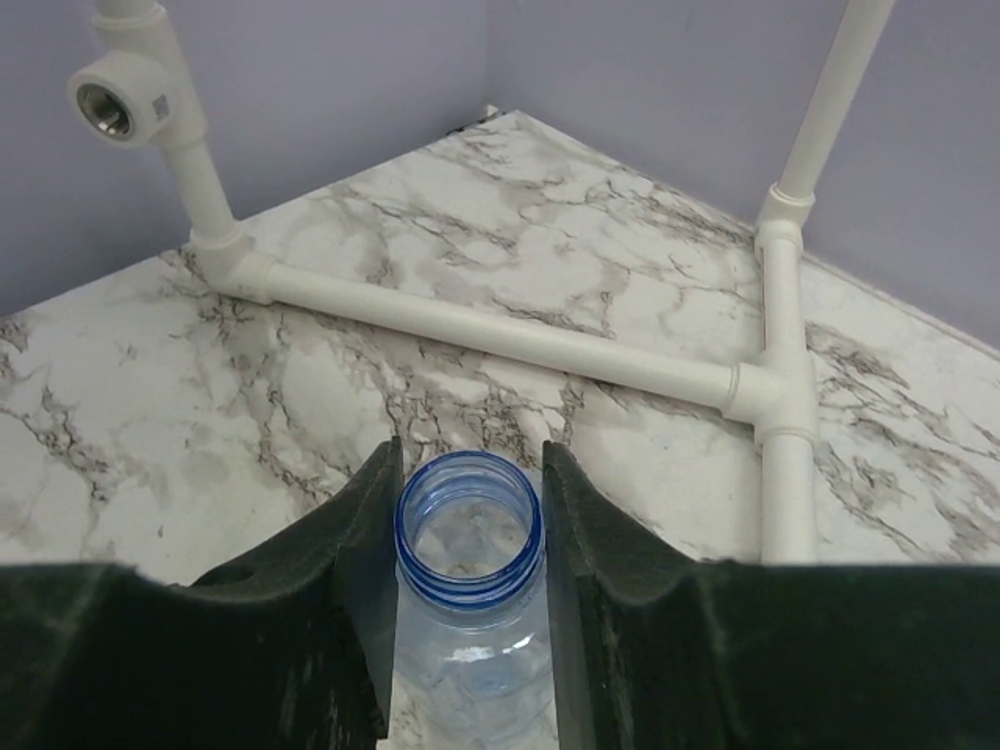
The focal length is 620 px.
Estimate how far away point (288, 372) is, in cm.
37.9
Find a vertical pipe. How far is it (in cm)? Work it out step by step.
Location: (832, 97)
Endpoints: (815, 88), (850, 102)
Size in pixels = √((850 - 815)² + (102 - 88)²) = 38 px
True size ≈ 2.4 cm
Distance from the camera = focal length × true size / size in pixels = 620 × 2.4 / 38 = 39.2 cm
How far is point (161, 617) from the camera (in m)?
0.04
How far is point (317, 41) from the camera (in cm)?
48.5
